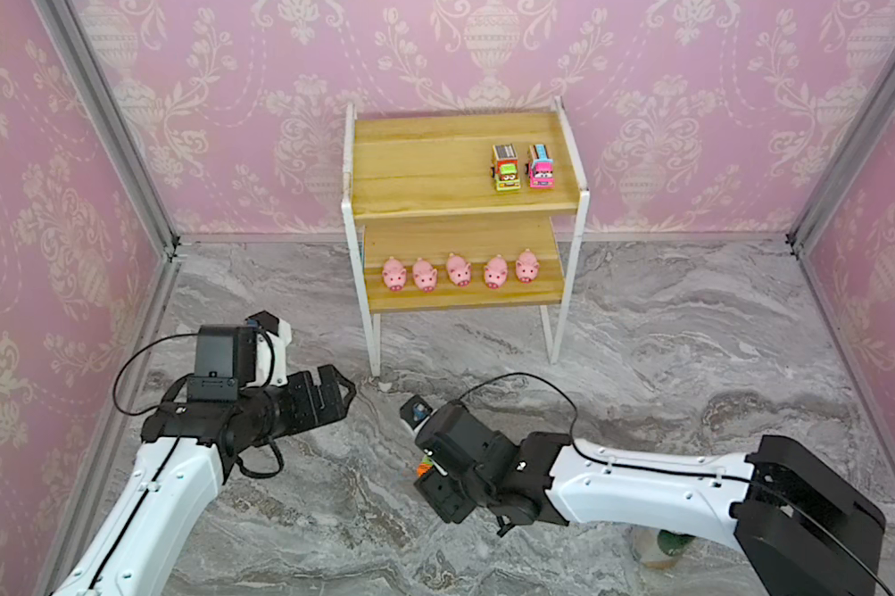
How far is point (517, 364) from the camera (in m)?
1.066
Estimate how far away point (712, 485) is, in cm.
50.7
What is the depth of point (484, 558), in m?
0.867
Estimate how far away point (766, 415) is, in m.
1.003
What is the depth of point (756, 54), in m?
0.989
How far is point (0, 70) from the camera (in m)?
0.823
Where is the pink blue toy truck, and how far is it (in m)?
(540, 170), 0.810 m
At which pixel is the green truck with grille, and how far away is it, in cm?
(505, 168), 81.0 cm
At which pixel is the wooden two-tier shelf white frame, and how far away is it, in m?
(457, 207), 0.812 m
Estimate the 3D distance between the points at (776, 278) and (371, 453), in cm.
77.7
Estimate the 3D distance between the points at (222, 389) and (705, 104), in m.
0.849
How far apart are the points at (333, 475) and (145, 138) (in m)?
0.644
